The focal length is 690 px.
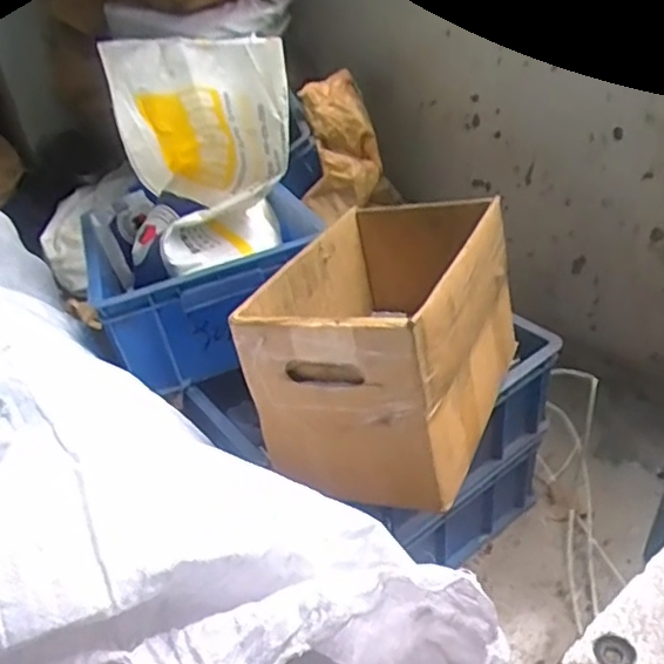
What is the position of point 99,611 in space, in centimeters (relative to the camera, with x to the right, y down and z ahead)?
(-12.5, 15.0, 37.1)

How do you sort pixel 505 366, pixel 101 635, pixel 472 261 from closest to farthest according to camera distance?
1. pixel 101 635
2. pixel 472 261
3. pixel 505 366

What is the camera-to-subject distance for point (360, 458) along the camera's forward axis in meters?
0.656

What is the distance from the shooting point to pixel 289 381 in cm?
63.8

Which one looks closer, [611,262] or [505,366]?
[505,366]

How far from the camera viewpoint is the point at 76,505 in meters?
0.408

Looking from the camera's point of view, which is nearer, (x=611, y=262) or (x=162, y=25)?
(x=611, y=262)

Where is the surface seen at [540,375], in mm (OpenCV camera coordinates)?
(257, 54, 850)

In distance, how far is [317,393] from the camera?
2.058 feet

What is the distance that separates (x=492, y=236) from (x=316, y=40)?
832mm

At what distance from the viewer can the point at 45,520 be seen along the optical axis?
0.401 m

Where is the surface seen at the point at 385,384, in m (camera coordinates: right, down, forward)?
(0.046, 0.045, 0.593)

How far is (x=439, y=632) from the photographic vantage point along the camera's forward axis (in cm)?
42.8

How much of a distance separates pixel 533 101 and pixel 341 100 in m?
0.318

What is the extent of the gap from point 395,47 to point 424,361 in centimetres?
91.9

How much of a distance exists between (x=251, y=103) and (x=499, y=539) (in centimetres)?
66.7

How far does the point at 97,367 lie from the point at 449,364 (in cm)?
36.4

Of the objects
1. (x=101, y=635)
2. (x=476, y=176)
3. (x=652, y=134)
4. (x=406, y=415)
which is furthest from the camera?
(x=476, y=176)

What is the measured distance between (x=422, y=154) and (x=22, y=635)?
1.181m

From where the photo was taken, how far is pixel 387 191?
4.405ft

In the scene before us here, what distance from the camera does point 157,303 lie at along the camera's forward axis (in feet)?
2.610

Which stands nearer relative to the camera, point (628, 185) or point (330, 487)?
point (330, 487)

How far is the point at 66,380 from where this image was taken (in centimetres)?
63.2
